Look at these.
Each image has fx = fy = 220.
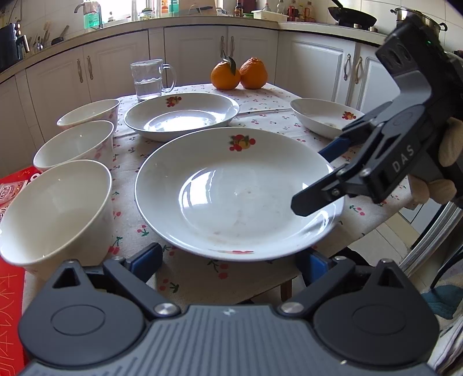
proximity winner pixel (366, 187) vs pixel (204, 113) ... pixel (366, 187)
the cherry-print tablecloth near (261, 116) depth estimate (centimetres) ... 38
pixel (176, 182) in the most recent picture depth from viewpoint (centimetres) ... 20
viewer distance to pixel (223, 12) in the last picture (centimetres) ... 123
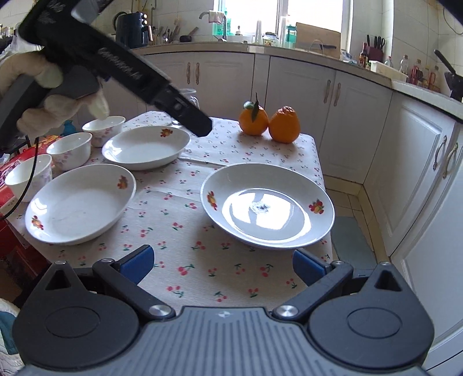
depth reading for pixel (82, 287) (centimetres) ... 6
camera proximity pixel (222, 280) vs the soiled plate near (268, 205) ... pixel (222, 280)
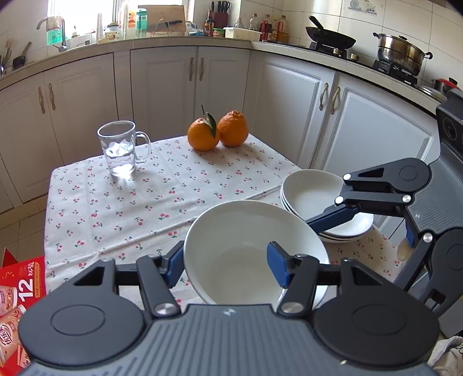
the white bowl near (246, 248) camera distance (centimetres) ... 19
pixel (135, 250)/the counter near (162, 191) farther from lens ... counter near (162, 191)
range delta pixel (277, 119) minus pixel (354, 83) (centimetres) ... 47
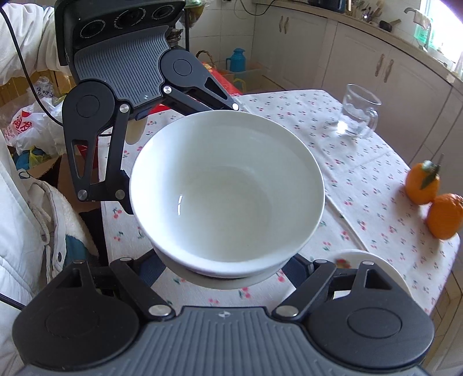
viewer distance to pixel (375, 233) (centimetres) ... 26
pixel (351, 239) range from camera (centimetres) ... 25
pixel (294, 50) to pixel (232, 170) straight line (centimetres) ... 157
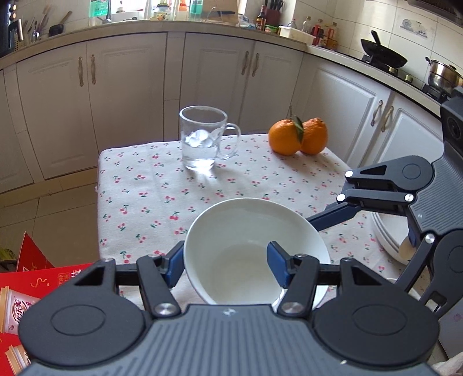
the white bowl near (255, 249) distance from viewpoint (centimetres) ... 18
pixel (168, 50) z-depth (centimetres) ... 80
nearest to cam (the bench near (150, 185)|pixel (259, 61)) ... bench near (150, 185)
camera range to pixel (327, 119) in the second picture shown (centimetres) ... 110
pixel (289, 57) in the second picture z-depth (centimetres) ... 93
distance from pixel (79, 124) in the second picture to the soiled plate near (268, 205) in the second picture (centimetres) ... 208
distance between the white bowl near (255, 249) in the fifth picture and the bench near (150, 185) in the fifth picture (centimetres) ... 22
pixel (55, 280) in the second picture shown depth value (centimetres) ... 6
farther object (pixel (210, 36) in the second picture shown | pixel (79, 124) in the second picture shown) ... pixel (79, 124) in the second picture shown
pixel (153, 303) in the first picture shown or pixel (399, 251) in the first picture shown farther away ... pixel (399, 251) in the first picture shown
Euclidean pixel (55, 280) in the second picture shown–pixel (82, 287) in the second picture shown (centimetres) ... 2
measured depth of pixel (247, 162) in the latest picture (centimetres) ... 42
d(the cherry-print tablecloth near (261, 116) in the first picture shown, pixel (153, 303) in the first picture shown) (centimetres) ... 38
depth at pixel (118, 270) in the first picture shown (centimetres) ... 8
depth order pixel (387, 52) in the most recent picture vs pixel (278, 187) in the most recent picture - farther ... pixel (387, 52) in the most recent picture
